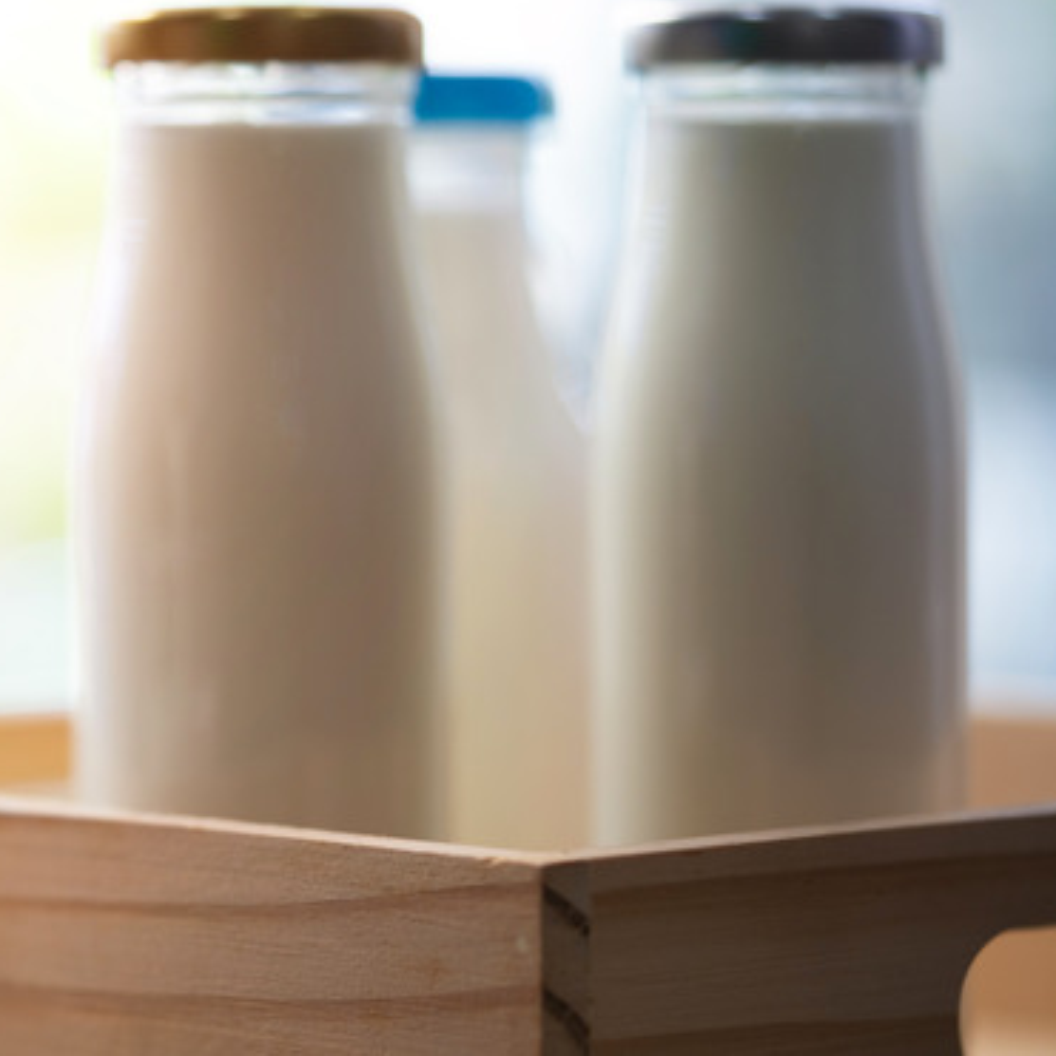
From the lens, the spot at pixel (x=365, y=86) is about 24.4 inches away.
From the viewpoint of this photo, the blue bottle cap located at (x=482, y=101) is 26.7 inches away.
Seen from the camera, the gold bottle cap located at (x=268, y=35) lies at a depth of 23.8 inches.
